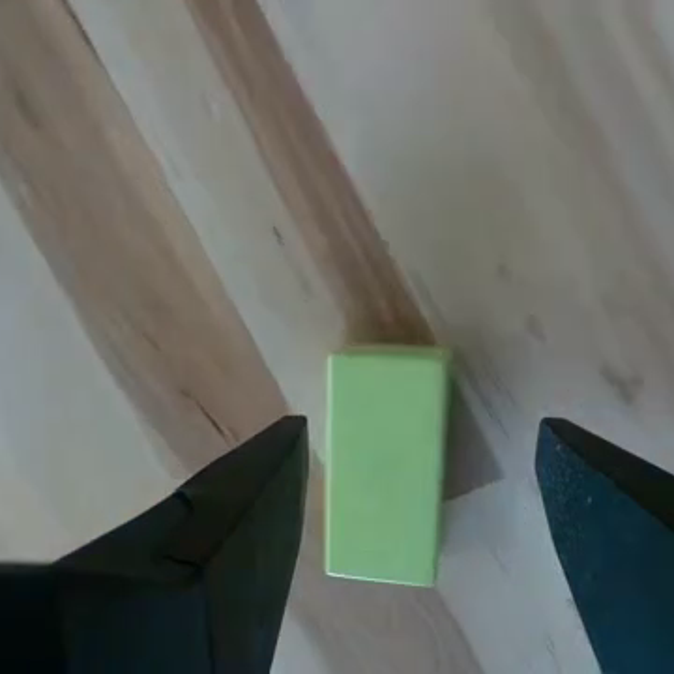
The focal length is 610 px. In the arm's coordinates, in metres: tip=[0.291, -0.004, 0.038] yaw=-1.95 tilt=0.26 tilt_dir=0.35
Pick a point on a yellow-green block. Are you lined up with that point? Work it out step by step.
Yellow-green block: pixel (388, 465)
Spot straight below the gripper: (448, 397)
Gap right in the image ≈ -0.015 m
Gap up in the image ≈ -0.018 m
Image right, in the arm's axes = (cos(yaw), sin(yaw)) = (cos(-1.95), sin(-1.95)) = (-0.370, -0.929)
Image up, in the arm's axes = (-sin(yaw), cos(yaw)) = (0.929, -0.370)
Move = gap right × image right + gap up × image up = -0.015 × (-0.370, -0.929) + (-0.018) × (0.929, -0.370) = (-0.011, 0.021) m
Target = tip + move = (0.291, -0.004) + (-0.011, 0.021) = (0.280, 0.017) m
Distance to move = √((-0.011)² + 0.021²) = 0.024 m
Lined up (within 0.02 m)? 0.024 ≥ 0.02, so no
